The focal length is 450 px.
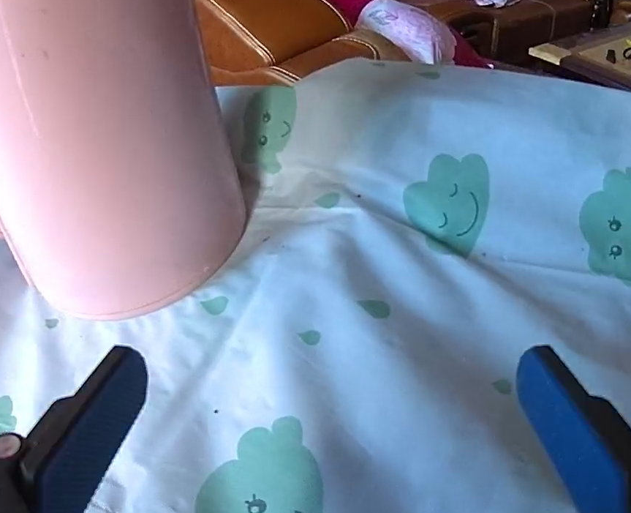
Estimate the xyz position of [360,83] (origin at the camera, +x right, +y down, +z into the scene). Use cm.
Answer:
(2.6, -10.0, 24.6)

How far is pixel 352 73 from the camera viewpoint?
0.830ft

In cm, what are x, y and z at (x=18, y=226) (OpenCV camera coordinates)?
(-14.2, -1.2, 18.0)

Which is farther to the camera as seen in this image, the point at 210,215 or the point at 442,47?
the point at 442,47

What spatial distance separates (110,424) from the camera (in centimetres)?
8.7

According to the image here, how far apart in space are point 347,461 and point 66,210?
5.98 inches

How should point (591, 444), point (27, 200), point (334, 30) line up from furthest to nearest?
point (334, 30) → point (27, 200) → point (591, 444)

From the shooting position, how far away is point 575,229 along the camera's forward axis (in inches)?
8.21

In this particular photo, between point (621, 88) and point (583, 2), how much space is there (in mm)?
1914

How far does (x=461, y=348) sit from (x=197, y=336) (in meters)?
0.116

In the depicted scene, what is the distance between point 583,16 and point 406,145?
319.6 cm

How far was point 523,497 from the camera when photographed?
0.416 feet

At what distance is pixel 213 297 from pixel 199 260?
0.020 m

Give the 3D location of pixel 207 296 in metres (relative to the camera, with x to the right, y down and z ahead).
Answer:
(-0.053, 0.020, 0.217)

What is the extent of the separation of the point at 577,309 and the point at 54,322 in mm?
263

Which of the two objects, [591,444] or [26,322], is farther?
[26,322]

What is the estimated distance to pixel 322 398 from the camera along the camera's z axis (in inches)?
6.44

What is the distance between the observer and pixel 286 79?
0.842 metres

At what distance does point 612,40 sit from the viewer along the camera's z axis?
57.61 inches

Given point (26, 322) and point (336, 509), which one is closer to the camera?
point (336, 509)

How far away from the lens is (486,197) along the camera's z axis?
0.220 meters

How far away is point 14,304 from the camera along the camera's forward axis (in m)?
0.214

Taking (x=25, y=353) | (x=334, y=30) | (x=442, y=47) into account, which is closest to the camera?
(x=25, y=353)
